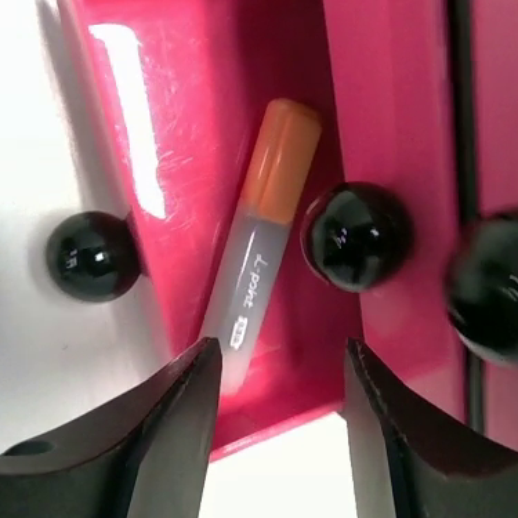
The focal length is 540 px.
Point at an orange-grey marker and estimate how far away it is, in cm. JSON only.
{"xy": [290, 133], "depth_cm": 20.0}
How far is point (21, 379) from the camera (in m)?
0.21
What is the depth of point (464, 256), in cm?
9.8
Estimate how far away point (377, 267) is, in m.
0.14
